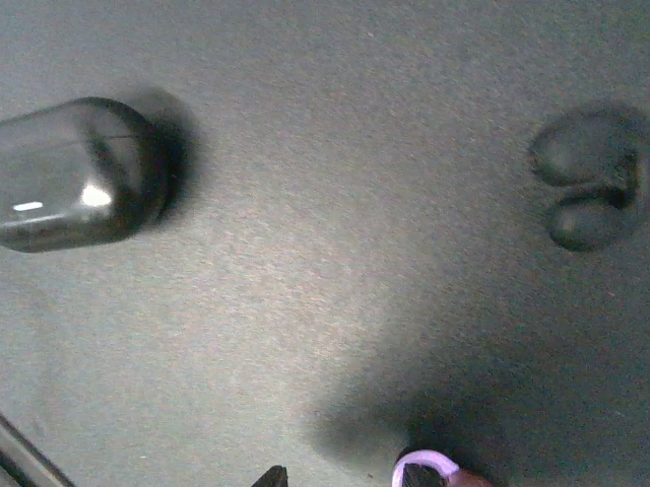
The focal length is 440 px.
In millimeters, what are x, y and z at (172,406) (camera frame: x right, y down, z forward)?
(-47, 51, 137)

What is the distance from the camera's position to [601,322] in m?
0.092

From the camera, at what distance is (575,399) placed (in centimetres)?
9.5

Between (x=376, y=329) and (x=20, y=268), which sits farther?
(x=20, y=268)

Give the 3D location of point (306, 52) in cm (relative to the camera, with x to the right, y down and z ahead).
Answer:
(-0.5, -4.7, 10.9)

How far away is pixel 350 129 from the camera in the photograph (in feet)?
0.351

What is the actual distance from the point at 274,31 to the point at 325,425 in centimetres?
10.4

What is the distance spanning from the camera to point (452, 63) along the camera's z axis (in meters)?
0.097

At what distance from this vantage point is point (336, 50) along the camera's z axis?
4.18 inches

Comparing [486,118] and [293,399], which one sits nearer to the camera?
[486,118]

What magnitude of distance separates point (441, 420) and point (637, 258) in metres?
0.057

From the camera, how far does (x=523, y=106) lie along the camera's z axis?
0.093 metres

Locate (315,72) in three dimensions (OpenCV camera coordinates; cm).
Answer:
(-0.2, -4.2, 10.9)

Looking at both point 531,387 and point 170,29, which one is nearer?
point 531,387

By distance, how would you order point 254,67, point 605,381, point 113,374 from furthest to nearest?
point 113,374, point 254,67, point 605,381

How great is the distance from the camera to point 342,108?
0.352ft

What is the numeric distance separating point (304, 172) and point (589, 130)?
0.208ft

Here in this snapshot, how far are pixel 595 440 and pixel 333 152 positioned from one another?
0.089 m

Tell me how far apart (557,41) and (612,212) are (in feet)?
0.122

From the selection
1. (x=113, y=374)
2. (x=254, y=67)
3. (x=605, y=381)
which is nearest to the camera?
(x=605, y=381)

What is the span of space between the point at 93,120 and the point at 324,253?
0.067m

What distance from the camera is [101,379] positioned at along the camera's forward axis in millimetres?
146

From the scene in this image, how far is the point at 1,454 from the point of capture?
0.553ft
